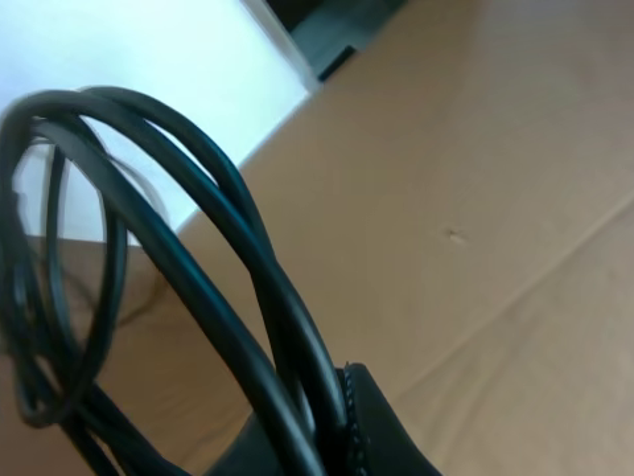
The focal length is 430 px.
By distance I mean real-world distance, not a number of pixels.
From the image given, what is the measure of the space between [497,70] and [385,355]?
419 mm

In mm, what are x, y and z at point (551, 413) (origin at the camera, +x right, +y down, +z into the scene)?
(293, 219, 525)

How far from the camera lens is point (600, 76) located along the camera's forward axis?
53.6cm

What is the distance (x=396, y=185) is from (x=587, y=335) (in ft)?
1.01

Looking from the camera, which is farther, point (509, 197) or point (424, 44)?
point (424, 44)

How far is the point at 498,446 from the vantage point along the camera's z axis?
21.28 inches

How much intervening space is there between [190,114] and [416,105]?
30.9cm

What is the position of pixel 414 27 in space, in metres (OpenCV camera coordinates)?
(0.141, -0.306, 0.618)

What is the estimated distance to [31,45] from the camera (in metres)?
0.34

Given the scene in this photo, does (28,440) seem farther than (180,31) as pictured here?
No

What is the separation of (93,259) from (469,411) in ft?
1.74

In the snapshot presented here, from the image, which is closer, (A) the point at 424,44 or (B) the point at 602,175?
(B) the point at 602,175

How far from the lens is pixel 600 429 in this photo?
0.51m

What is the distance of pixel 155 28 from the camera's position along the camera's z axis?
405mm

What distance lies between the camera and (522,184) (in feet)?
1.82

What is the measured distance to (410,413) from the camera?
577 mm

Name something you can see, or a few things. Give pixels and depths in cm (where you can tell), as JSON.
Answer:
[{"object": "cables", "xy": [205, 291]}, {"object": "tan side panel", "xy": [535, 198], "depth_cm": 54.9}]

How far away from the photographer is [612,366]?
20.01 inches
